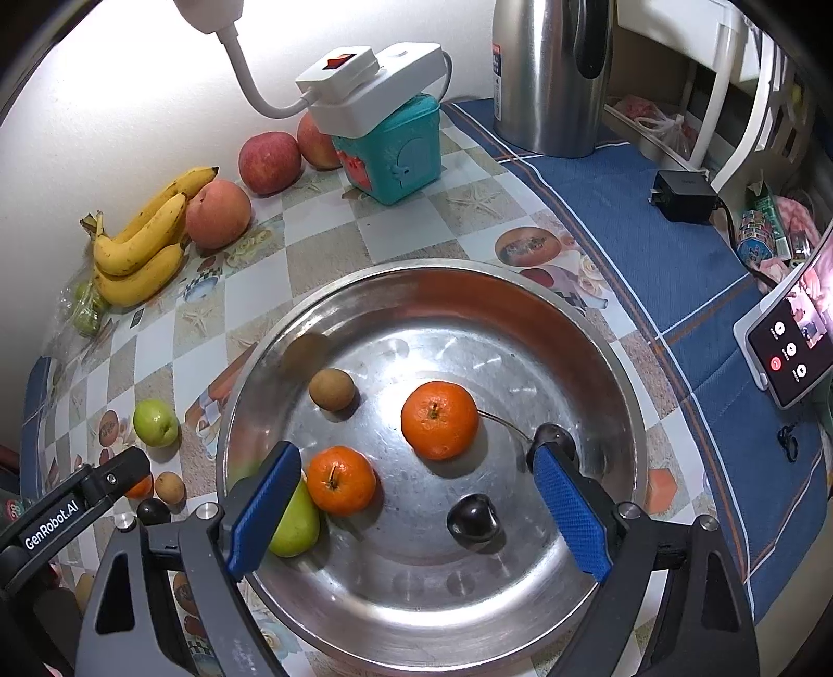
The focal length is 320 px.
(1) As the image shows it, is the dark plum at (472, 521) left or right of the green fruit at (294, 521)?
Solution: Right
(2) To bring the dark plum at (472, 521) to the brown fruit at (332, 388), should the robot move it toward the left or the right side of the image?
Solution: Left
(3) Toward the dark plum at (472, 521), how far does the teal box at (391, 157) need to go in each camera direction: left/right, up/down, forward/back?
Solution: 4.7 cm to the right; 23.5 cm down; 7.2 cm back
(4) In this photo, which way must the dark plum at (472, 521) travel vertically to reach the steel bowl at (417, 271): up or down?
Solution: Up
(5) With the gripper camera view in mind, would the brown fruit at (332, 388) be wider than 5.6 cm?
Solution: Nope
